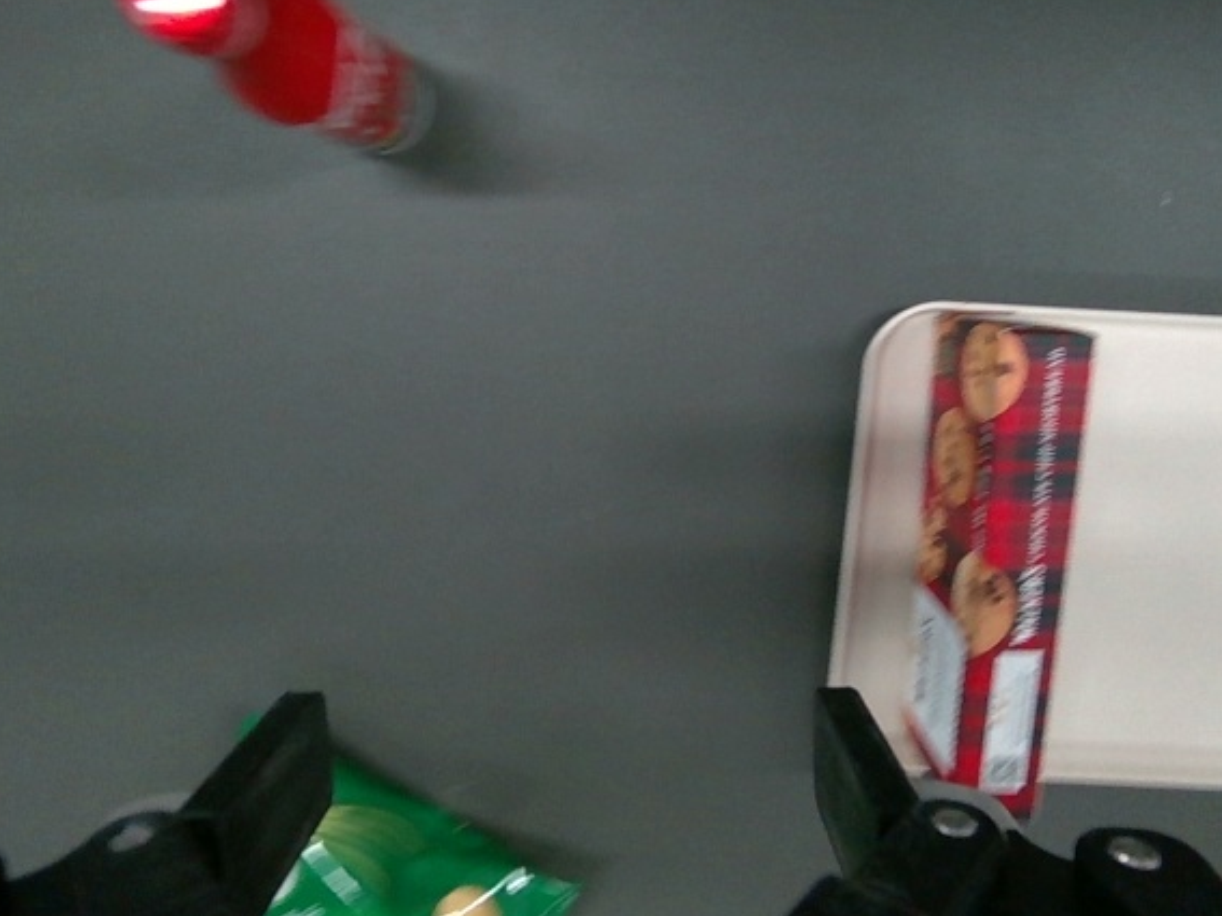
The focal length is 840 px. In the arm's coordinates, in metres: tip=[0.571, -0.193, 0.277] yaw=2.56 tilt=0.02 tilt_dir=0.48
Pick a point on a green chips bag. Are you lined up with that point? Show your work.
Green chips bag: at (389, 865)
Where the gripper would land: (605, 429)
Offset right in the picture ≈ -0.120 m
Offset up in the picture ≈ -0.233 m
Picture right, in the arm's axes = (cos(yaw), sin(yaw)) = (cos(2.56), sin(2.56)) = (-0.836, 0.549)
Picture up, in the arm's axes = (-sin(yaw), cos(yaw)) = (-0.549, -0.836)
Move = offset right × picture right + offset up × picture up = -0.120 × (-0.836, 0.549) + (-0.233) × (-0.549, -0.836) = (0.228, 0.129) m
Goal = tip + move = (0.571, -0.193) + (0.228, 0.129) = (0.799, -0.064) m
Length of the move = √(0.228² + 0.129²) = 0.262 m
Lined up (within 0.02 m)? 0.262 ≥ 0.02, so no
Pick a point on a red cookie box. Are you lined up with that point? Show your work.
Red cookie box: at (1011, 382)
Where the gripper would land: (605, 429)
Offset right in the picture ≈ 0.164 m
Offset up in the picture ≈ 0.036 m
Picture right, in the arm's axes = (cos(yaw), sin(yaw)) = (cos(2.56), sin(2.56)) = (-0.836, 0.549)
Picture up, in the arm's axes = (-sin(yaw), cos(yaw)) = (-0.549, -0.836)
Move = offset right × picture right + offset up × picture up = 0.164 × (-0.836, 0.549) + 0.036 × (-0.549, -0.836) = (-0.157, 0.060) m
Goal = tip + move = (0.571, -0.193) + (-0.157, 0.060) = (0.414, -0.133) m
Length of the move = √((-0.157)² + 0.060²) = 0.168 m
Lined up (within 0.02 m)? 0.168 ≥ 0.02, so no
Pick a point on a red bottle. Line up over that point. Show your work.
Red bottle: at (298, 59)
Where the gripper would land: (605, 429)
Offset right in the picture ≈ -0.109 m
Offset up in the picture ≈ 0.160 m
Picture right, in the arm's axes = (cos(yaw), sin(yaw)) = (cos(2.56), sin(2.56)) = (-0.836, 0.549)
Picture up, in the arm's axes = (-sin(yaw), cos(yaw)) = (-0.549, -0.836)
Move = offset right × picture right + offset up × picture up = -0.109 × (-0.836, 0.549) + 0.160 × (-0.549, -0.836) = (0.003, -0.194) m
Goal = tip + move = (0.571, -0.193) + (0.003, -0.194) = (0.574, -0.387) m
Length of the move = √(0.003² + (-0.194)²) = 0.194 m
Lined up before moving (within 0.02 m)? 0.194 ≥ 0.02, so no
